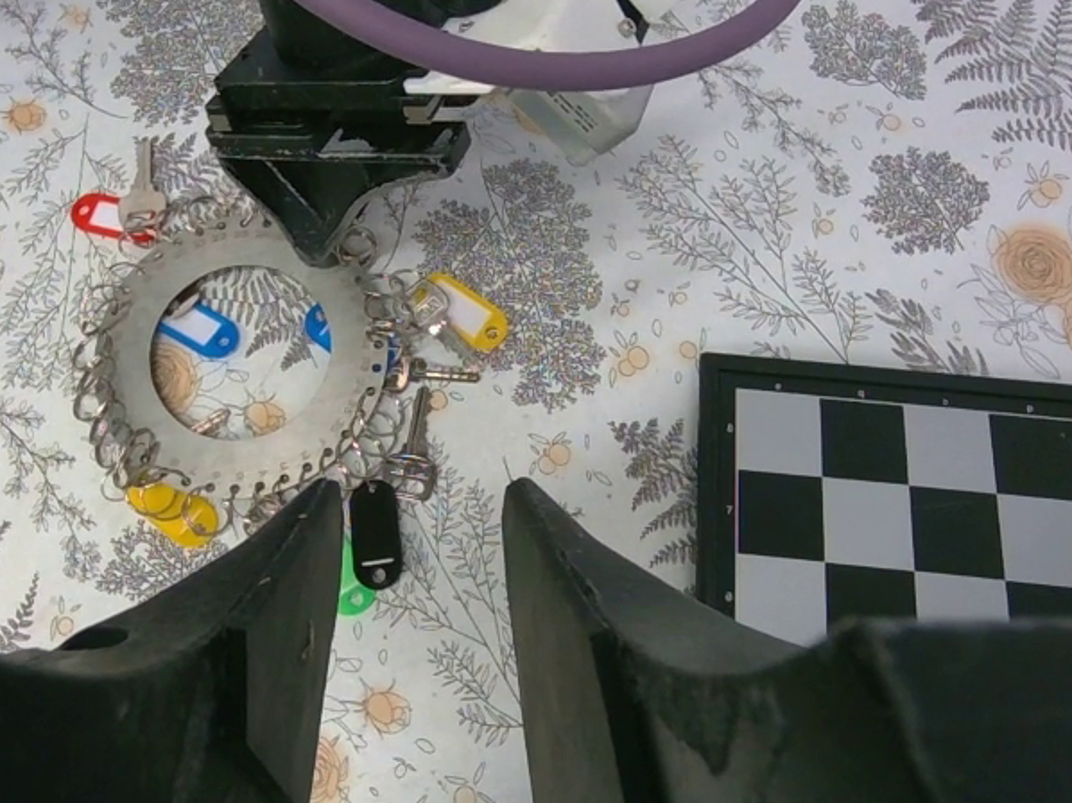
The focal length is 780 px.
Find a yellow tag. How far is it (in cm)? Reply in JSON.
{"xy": [181, 515], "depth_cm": 34.8}
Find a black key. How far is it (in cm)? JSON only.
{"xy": [371, 502], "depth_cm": 34.5}
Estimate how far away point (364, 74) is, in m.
0.26
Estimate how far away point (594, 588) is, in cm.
9.0
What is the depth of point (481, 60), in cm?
19.6
